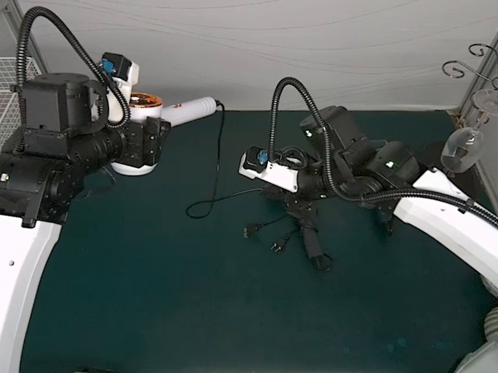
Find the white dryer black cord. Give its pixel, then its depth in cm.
(187, 313), 86.0 cm
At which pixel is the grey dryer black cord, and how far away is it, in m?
(278, 247), 0.955 m
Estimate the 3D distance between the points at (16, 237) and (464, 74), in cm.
83.0
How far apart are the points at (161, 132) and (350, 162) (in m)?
0.259
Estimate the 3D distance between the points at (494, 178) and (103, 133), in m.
1.059
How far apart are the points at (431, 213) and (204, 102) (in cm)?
44.0
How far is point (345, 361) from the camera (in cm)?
81.5
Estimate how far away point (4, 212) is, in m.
0.409
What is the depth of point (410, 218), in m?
0.508
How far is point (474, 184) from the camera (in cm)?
107.3
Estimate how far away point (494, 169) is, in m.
1.157
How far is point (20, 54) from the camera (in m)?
0.440
